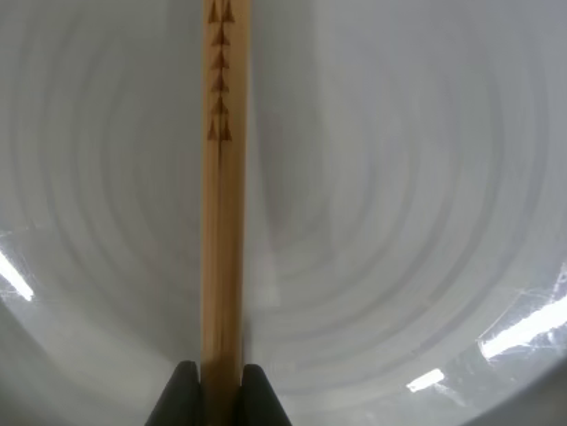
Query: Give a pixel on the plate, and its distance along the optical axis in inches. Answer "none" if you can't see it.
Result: <442, 198>, 3.6 in
